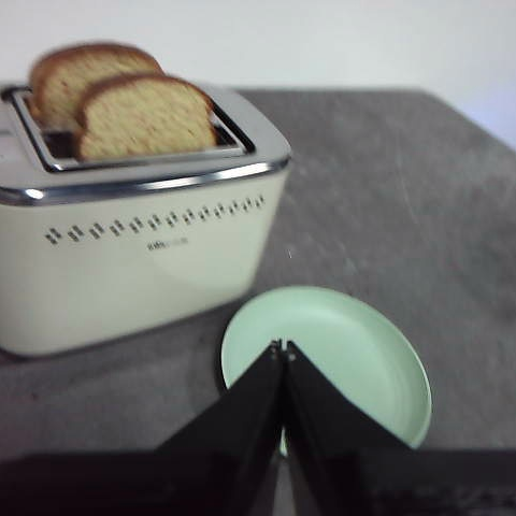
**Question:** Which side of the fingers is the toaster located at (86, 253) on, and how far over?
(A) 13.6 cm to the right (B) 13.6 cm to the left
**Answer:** B

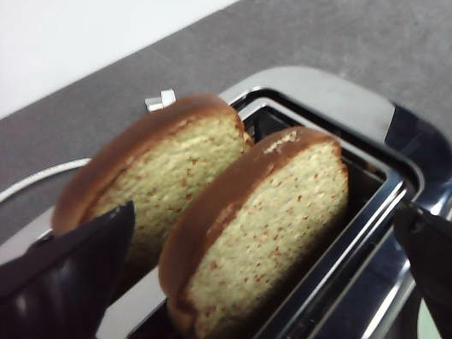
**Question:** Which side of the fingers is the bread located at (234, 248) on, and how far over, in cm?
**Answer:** 1.3 cm to the left

